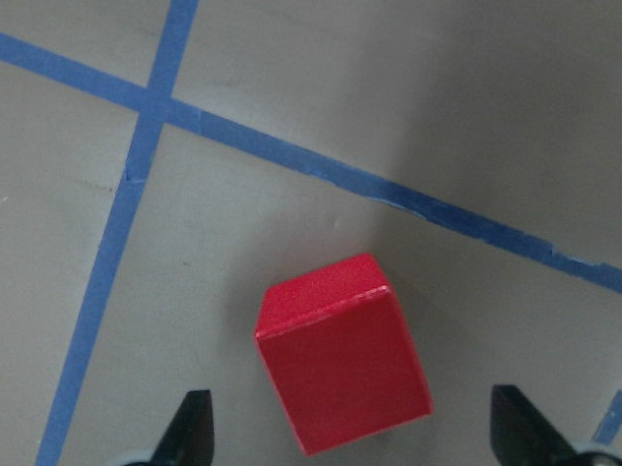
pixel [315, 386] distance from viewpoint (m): 0.153
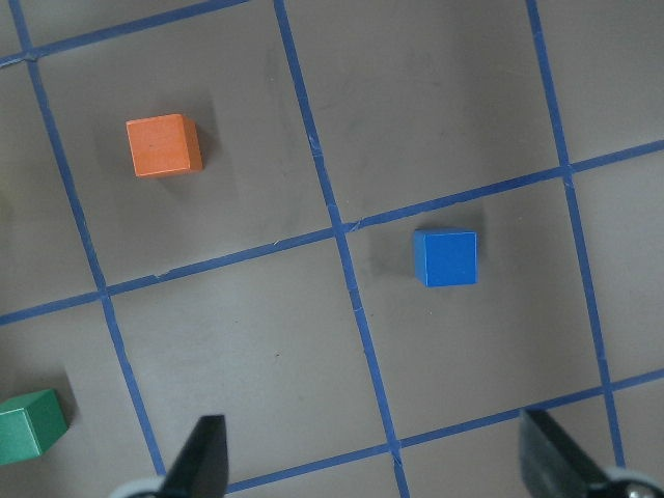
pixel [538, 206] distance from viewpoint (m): 0.490
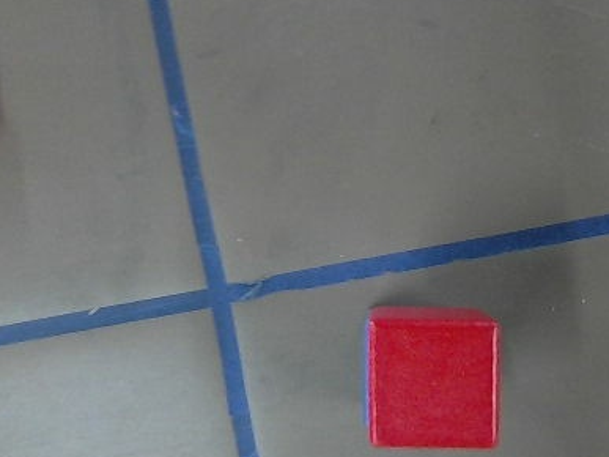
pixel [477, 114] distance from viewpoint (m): 0.362
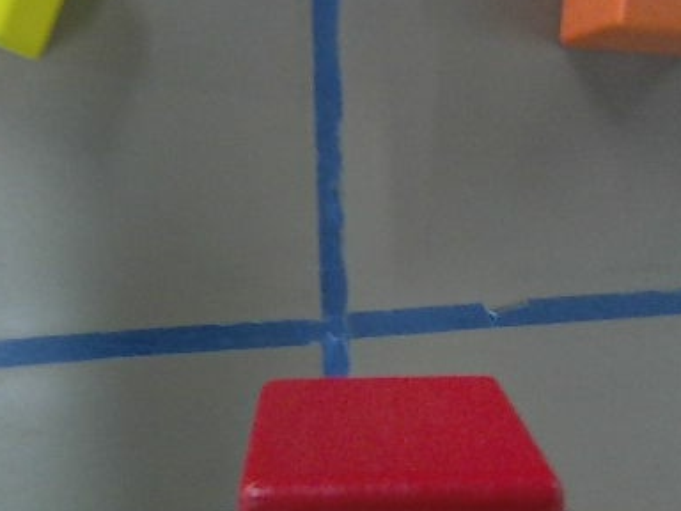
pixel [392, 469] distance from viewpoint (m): 0.124
